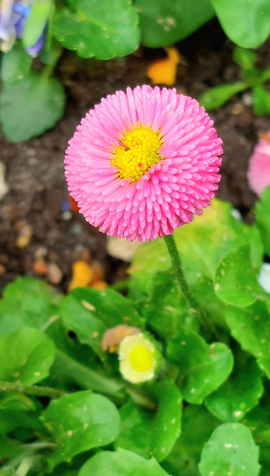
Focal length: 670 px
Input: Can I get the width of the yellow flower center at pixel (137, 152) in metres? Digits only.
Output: 0.013
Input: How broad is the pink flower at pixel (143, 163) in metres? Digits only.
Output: 0.037
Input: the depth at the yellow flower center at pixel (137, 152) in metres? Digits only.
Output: 0.156
